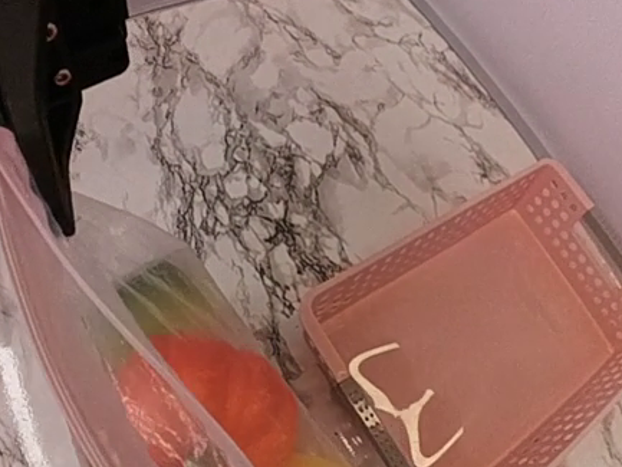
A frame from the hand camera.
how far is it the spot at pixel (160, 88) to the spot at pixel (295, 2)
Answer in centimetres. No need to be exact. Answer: Roughly 23 centimetres
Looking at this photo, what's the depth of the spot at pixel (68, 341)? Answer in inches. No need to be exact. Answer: Roughly 4 inches
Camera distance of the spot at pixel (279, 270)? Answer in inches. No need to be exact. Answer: Roughly 17 inches
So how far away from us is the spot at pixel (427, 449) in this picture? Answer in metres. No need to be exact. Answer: Roughly 0.38 metres
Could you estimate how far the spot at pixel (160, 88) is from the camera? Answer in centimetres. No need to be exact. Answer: Roughly 52 centimetres
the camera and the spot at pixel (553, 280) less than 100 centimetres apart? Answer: Yep
